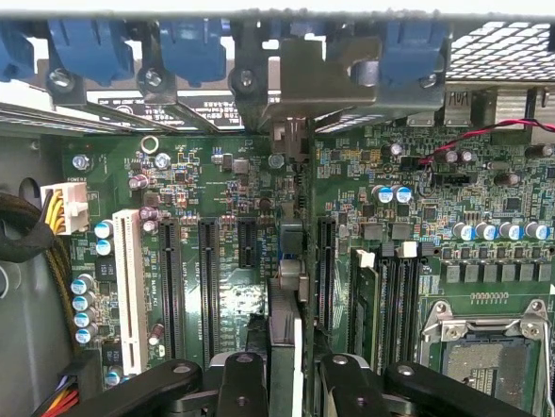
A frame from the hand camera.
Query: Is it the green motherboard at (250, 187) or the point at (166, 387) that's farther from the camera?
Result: the green motherboard at (250, 187)
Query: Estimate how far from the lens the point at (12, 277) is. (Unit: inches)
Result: 5.9 in
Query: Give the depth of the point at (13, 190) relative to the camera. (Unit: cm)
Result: 16.2 cm
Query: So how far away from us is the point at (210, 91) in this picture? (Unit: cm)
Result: 18.9 cm
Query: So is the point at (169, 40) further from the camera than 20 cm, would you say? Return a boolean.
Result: false
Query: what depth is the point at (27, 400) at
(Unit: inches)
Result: 6.6 in
